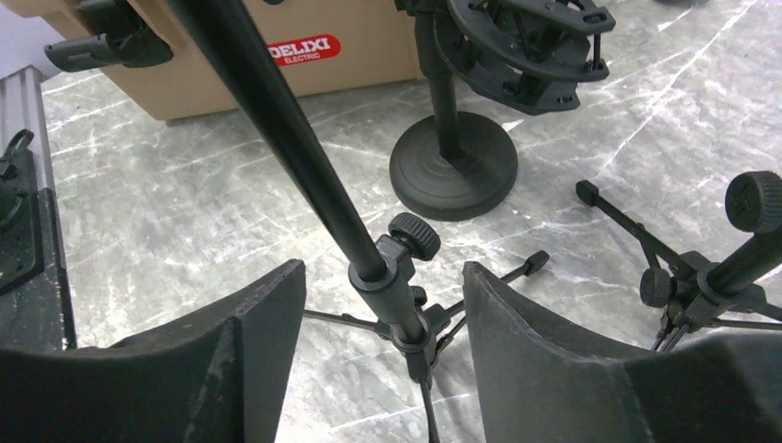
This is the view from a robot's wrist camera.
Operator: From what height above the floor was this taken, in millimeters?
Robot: 287 millimetres
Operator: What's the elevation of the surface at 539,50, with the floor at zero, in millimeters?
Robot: 166 millimetres
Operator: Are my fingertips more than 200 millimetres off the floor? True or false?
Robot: false
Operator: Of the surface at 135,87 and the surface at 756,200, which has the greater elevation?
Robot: the surface at 756,200
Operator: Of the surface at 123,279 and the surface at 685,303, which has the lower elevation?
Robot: the surface at 123,279
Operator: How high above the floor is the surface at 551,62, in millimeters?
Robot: 163 millimetres
